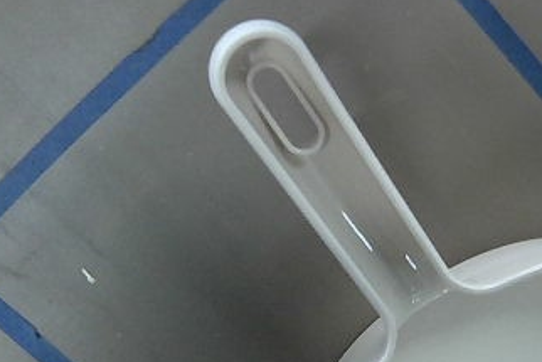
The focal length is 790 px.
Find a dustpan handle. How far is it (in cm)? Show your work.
Pixel: (266, 78)
Opposite edges: (230, 30), (426, 302)
Apparent span = sqrt((426 - 230)^2 + (302 - 30)^2) = 335 px
Physical span ≈ 14.4 cm
Depth = focal length * physical span / apparent span = 790 * 14.4 / 335 = 34.0 cm
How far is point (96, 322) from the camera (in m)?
0.34
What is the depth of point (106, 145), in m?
0.33
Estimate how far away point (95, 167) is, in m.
0.33
